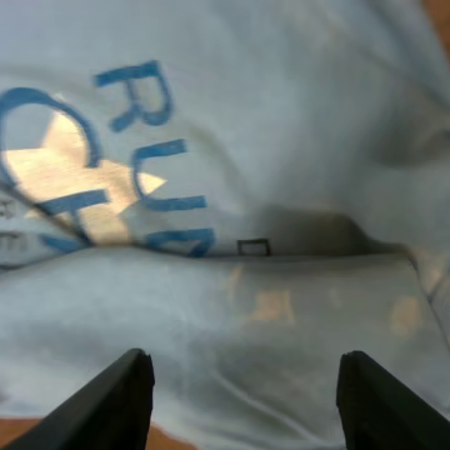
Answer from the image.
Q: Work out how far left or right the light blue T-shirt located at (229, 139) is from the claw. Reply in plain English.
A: The left/right displacement of the light blue T-shirt relative to the tool tip is 0.3 inches left.
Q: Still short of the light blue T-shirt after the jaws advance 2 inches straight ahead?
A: yes
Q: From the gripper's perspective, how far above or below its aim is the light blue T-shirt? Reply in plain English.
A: The gripper-frame vertical offset from the gripper line to the light blue T-shirt comes out to 1.3 inches up.
